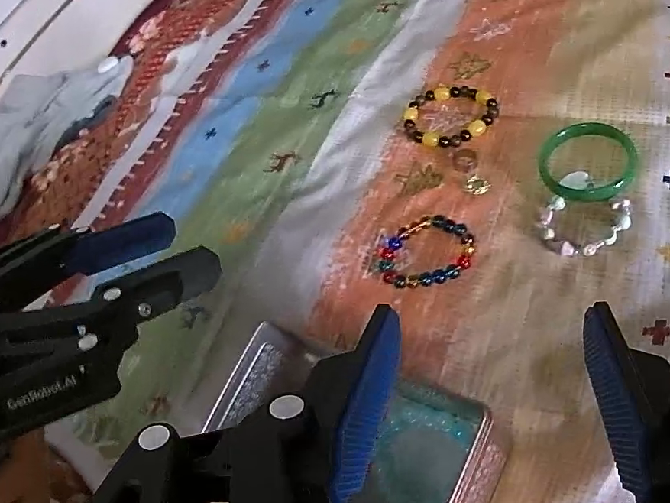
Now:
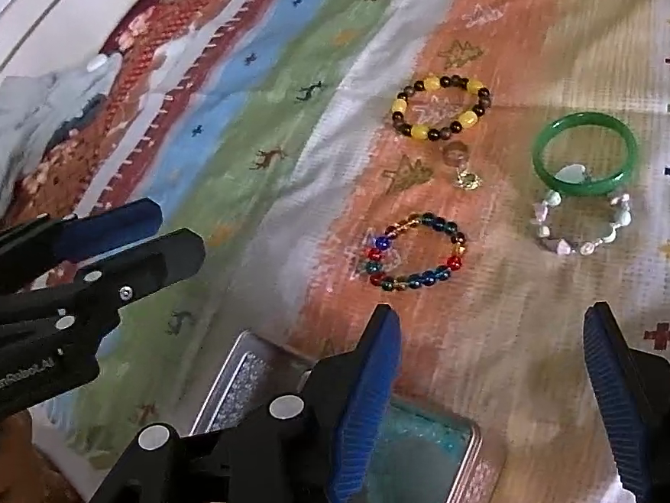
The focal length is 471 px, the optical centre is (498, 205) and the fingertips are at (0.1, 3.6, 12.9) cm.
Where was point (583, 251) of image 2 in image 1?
[586, 252]
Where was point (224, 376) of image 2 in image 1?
[242, 365]
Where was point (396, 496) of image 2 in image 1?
[405, 482]
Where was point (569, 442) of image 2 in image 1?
[572, 431]
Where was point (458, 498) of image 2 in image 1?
[468, 481]
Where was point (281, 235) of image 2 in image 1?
[295, 234]
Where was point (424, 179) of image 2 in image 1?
[434, 183]
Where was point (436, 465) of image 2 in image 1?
[445, 452]
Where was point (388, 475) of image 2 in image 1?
[398, 462]
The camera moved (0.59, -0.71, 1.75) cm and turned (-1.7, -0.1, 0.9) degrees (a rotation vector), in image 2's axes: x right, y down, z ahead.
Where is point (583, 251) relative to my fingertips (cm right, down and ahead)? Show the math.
Same point in image 1: (586, 252)
Lens distortion: small
Without the rotation = (586, 252) rotated by (1.7, 0.1, -0.9) degrees = (587, 237)
Parallax in y = 237 - 251 = -14 px
Pixels from centre = 237 - 205 = 32 px
Depth = (focal length × move down - pixels from centre × move ahead) / parallax = (471 × (-0.71) - 32 × 1.75) / (-14) = (-334.41 - 56) / (-14) = -390.41 / (-14) = 27.9 cm
Right of the camera = (x - centre x) × depth / focal length = (583 - 498) × 27.9 / 471 = 5.0 cm
Down from the camera = (y - centre y) × depth / focal length = (251 - 205) × 27.9 / 471 = 2.7 cm
Offset = (right, down, depth) - fingertips = (5.0, 2.7, 27.9) - (0.1, 3.6, 12.9) = (4.9, -0.9, 15.0) cm
Is that point where the fingertips would close? no
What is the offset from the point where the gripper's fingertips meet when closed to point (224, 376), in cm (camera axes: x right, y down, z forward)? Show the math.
Same point in image 1: (242, 365)
Lens distortion: too large to triangulate
Depth ≈ 20.6 cm
Right of the camera ≈ -14.5 cm
Down from the camera ≈ 9.0 cm
Offset = (right, down, depth) - fingertips = (-14.5, 9.0, 20.6) - (0.1, 3.6, 12.9) = (-14.6, 5.4, 7.7) cm
Is that point where the fingertips would close? no
